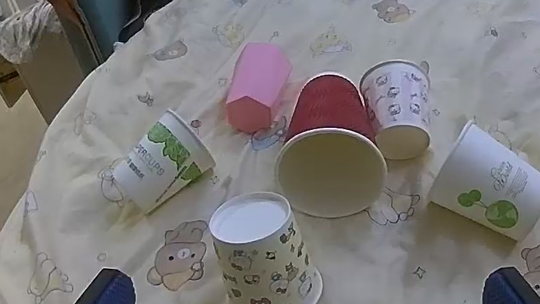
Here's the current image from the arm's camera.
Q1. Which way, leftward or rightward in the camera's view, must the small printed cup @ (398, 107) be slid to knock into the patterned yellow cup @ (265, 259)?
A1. leftward

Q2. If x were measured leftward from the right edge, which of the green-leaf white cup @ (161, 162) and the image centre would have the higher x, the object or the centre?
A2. the object

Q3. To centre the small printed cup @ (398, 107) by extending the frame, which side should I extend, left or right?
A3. right

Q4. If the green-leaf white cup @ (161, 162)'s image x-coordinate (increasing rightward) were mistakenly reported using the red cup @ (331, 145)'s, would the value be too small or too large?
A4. too large

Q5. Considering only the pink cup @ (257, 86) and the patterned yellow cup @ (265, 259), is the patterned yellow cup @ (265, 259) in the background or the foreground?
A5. the foreground

